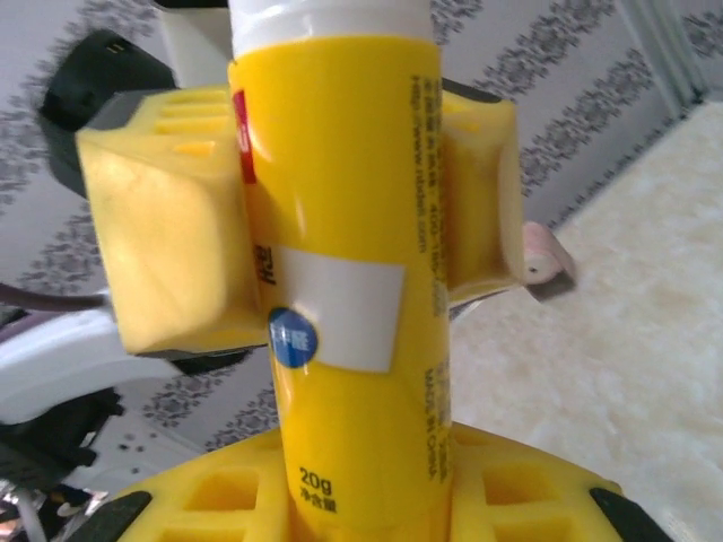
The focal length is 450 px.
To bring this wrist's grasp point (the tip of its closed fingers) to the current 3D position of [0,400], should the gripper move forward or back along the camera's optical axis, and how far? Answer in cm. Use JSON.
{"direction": "forward", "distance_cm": 21.0}

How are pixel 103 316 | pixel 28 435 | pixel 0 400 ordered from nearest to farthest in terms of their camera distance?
pixel 103 316, pixel 0 400, pixel 28 435

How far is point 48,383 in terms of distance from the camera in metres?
0.295

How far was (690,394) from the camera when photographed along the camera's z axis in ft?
1.295

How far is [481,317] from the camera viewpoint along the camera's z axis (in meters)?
0.665

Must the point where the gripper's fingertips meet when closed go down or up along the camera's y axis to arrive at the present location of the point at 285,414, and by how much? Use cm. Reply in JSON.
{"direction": "up", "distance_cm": 1.7}

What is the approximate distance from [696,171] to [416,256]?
66.4 cm

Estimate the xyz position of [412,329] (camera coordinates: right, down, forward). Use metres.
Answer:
(0.006, 0.006, 0.053)

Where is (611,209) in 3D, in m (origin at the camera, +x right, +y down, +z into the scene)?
(0.349, -0.093, 0.616)

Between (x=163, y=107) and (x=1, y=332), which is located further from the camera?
(x=1, y=332)

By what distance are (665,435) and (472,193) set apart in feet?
1.465

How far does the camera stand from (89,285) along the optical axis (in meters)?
0.662

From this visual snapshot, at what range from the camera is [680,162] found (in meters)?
0.582

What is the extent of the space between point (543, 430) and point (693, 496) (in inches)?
5.62

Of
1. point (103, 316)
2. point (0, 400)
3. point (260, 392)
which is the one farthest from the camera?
point (260, 392)

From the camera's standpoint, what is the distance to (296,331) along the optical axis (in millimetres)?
53

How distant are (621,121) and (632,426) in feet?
1.650

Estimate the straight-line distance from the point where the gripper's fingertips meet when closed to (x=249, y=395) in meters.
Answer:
0.745

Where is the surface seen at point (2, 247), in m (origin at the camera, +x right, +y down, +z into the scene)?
(-0.507, -0.040, 0.621)

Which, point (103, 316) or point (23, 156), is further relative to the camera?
point (23, 156)

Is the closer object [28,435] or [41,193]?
[28,435]

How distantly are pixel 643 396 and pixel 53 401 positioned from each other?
50.2cm

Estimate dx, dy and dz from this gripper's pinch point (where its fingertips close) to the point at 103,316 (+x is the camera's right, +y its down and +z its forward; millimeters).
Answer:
(-160, -10, 178)

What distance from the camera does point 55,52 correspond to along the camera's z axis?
53.8 centimetres

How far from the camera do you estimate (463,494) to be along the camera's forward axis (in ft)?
0.207

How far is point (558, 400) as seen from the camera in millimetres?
485

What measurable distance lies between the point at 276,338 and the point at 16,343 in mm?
333
